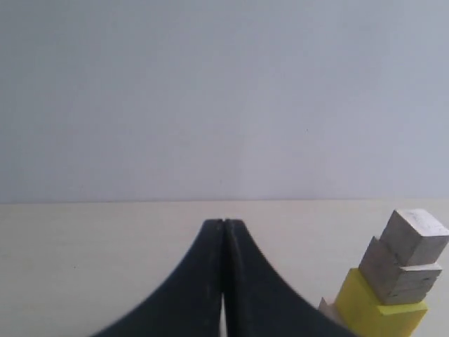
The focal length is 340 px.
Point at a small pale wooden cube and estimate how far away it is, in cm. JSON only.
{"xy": [415, 236], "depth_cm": 32.7}
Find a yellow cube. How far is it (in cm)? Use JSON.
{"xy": [370, 319], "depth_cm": 36.2}
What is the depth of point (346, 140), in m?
0.690
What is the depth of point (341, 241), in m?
0.656
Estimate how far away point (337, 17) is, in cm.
55.5
